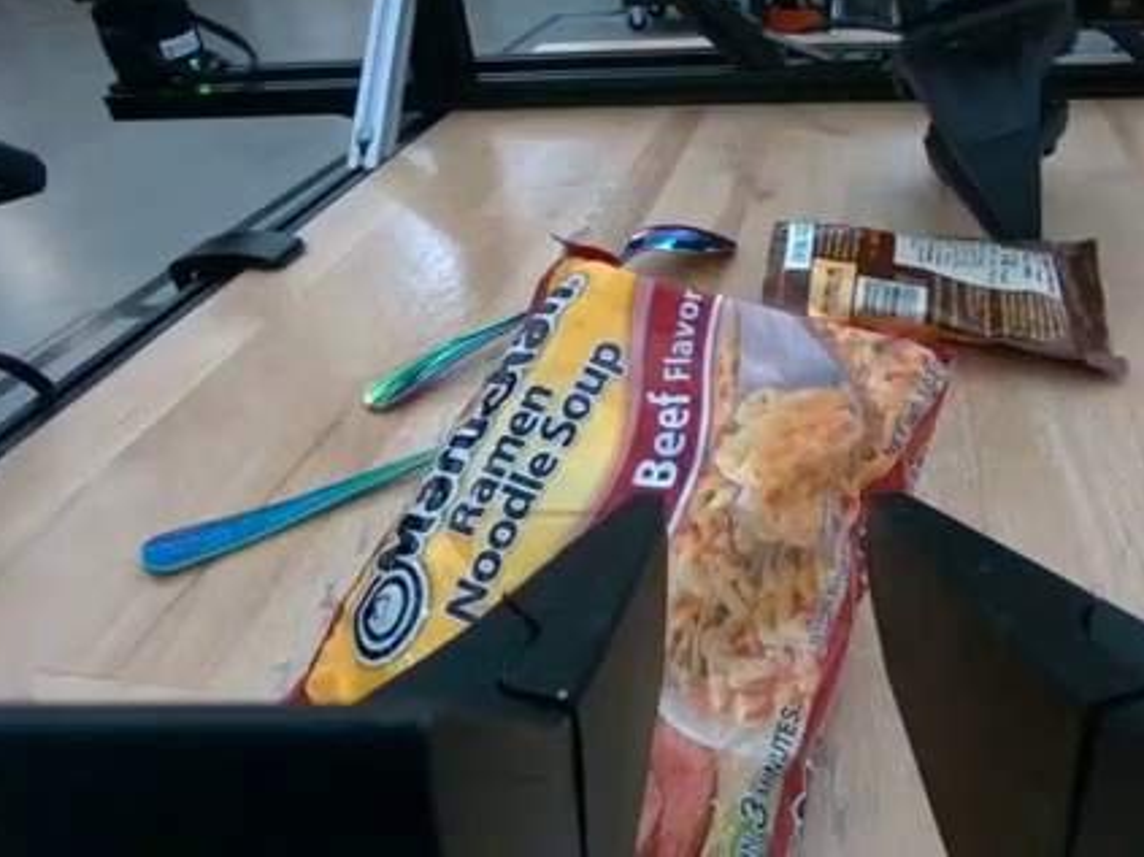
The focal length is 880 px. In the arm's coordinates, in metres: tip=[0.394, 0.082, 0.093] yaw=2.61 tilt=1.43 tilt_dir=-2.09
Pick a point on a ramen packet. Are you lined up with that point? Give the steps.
Ramen packet: at (718, 463)
Going straight down, the gripper lands: below the image
Offset right in the image: about -0.006 m
Offset up in the image: about 0.061 m
Image right, in the arm's axes = (cos(yaw), sin(yaw)) = (cos(2.61), sin(2.61)) = (-0.862, 0.507)
Image up, in the arm's axes = (-sin(yaw), cos(yaw)) = (-0.507, -0.862)
Move = offset right * image right + offset up * image up = -0.006 * (-0.862, 0.507) + 0.061 * (-0.507, -0.862) = (-0.026, -0.056) m
New position = tip + move = (0.394, 0.082) + (-0.026, -0.056) = (0.368, 0.026) m
Distance to move = sqrt((-0.026)^2 + (-0.056)^2) = 0.062 m
Lined up (within 0.02 m)? 0.062 >= 0.02, so no
